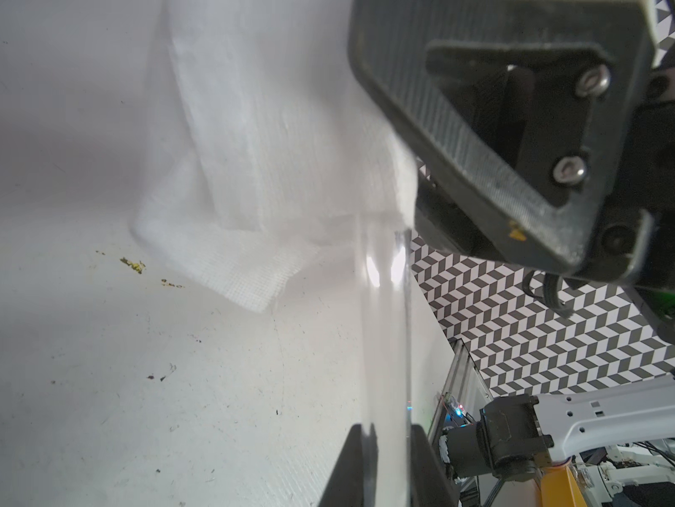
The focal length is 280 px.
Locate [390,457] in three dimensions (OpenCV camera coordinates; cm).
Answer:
(1.5, 5.2, 7.3)

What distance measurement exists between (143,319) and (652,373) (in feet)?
2.739

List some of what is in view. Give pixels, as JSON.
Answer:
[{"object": "clear test tube", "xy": [382, 328]}]

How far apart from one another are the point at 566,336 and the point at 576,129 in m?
0.675

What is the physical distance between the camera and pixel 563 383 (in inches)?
22.32

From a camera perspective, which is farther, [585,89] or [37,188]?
[37,188]

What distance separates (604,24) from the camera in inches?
2.40

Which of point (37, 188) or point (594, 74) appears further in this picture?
point (37, 188)

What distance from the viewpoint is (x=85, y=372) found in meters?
0.183

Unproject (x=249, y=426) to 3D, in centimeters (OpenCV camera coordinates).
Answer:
(-7.0, 13.2, 23.3)

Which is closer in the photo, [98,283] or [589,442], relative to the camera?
[98,283]

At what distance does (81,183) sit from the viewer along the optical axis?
23.2 cm

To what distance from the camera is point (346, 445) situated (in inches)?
3.06

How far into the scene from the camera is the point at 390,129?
0.208ft

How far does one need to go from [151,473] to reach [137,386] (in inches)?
1.96

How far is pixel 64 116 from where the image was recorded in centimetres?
24.7

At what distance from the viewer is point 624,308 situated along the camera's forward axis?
0.492 metres

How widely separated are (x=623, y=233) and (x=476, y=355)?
0.677 metres
